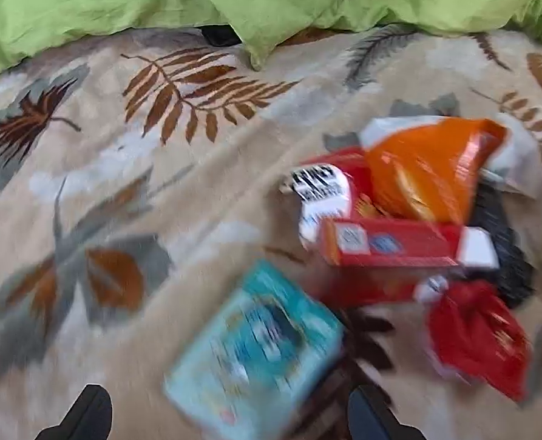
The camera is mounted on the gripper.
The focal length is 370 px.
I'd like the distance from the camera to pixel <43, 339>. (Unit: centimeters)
approx. 17.5 centimeters
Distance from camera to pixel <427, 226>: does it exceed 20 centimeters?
no
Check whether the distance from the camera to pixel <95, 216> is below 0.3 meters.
yes
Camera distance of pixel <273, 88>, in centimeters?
approx. 30.5 centimeters
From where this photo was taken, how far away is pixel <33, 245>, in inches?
approx. 8.5 inches
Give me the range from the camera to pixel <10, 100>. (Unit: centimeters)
approx. 29.6 centimeters
